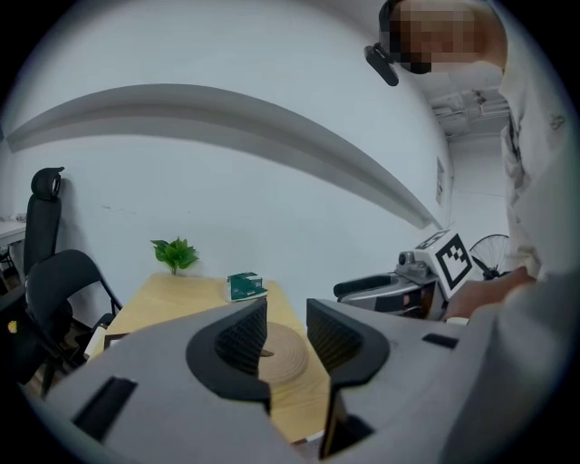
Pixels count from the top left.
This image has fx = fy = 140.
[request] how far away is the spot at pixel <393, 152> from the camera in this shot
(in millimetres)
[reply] 676 millimetres
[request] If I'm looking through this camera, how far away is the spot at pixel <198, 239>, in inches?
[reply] 21.0 inches
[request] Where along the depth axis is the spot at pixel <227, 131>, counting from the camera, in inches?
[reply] 19.3 inches
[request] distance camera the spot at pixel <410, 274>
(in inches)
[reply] 6.0 inches
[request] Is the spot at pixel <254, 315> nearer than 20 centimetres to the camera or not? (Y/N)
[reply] Y
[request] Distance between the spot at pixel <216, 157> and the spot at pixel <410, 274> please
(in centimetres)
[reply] 70.9 centimetres
